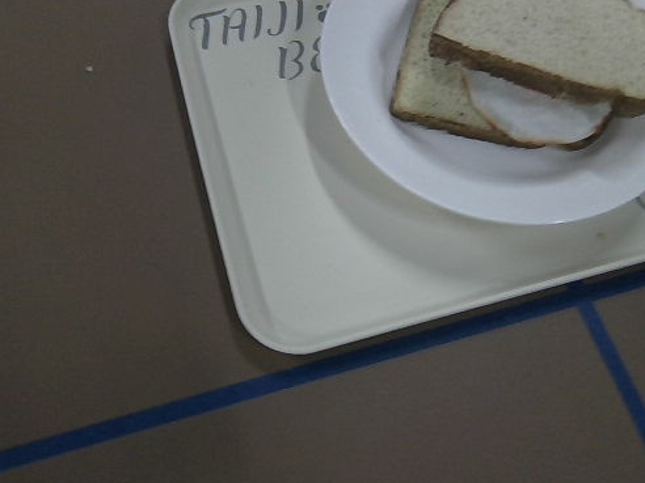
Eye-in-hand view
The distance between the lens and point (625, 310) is 14 inches.
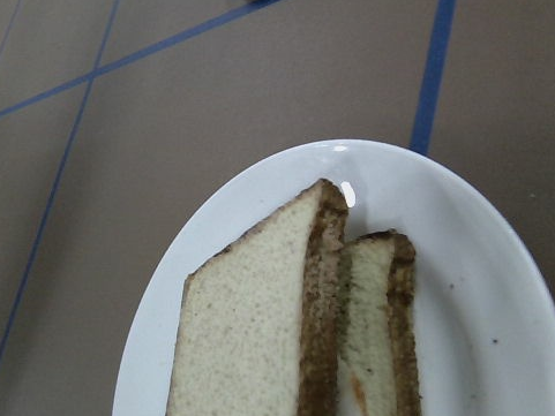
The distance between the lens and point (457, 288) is 8 inches.
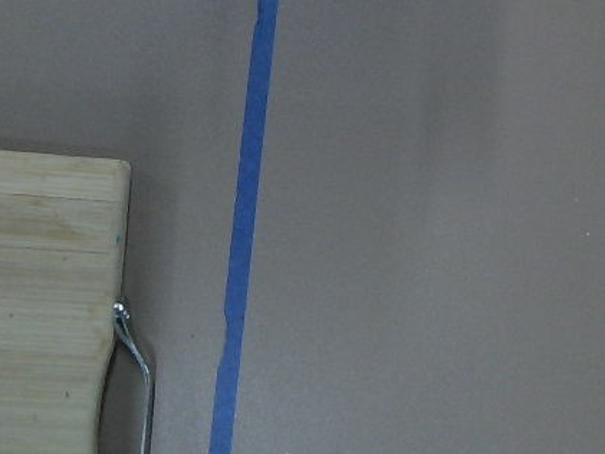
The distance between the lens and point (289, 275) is 12 inches.
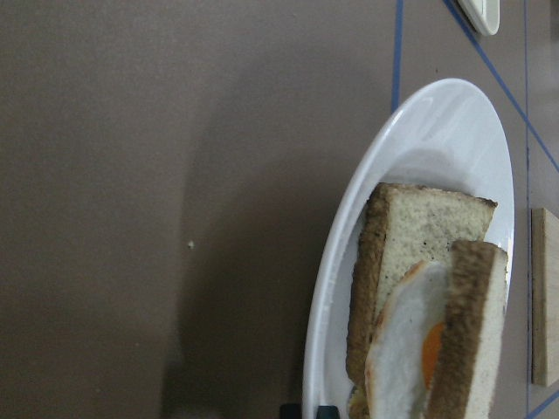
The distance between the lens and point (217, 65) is 6 inches.
